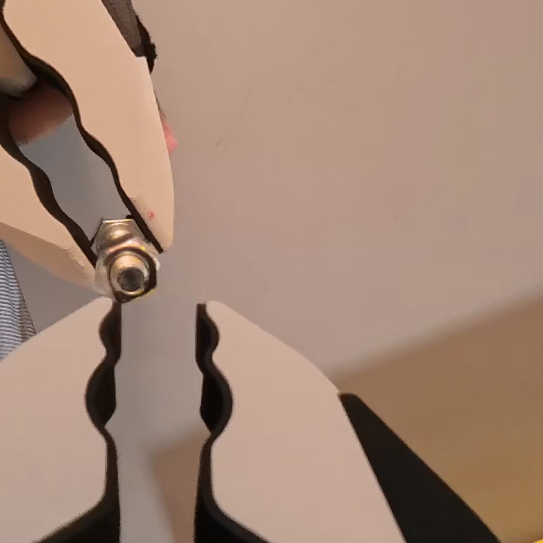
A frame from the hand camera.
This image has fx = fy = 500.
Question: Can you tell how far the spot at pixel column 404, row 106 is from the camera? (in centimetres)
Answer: 30.5

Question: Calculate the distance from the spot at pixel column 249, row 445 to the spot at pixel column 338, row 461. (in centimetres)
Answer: 1.4

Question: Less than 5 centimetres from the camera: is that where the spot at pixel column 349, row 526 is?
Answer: No.

